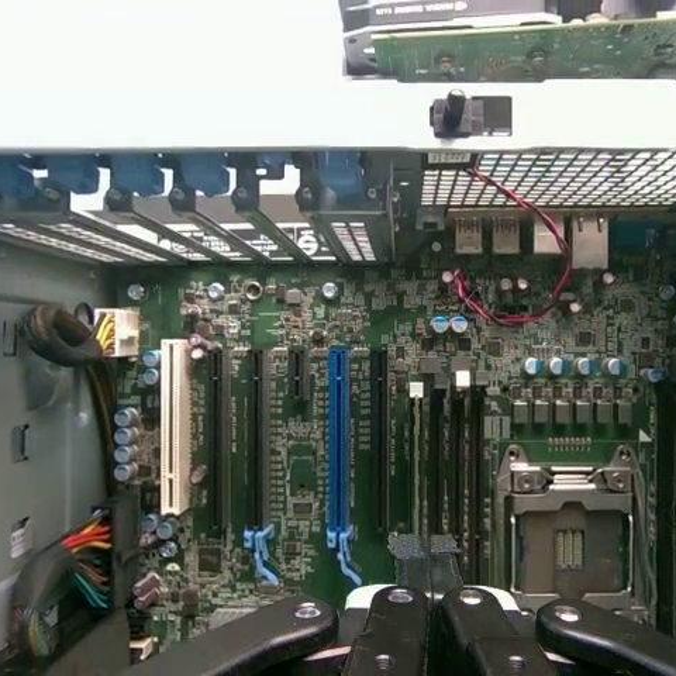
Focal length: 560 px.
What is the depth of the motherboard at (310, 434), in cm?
28.4
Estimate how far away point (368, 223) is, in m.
0.190
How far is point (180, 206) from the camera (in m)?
0.178
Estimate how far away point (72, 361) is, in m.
0.232
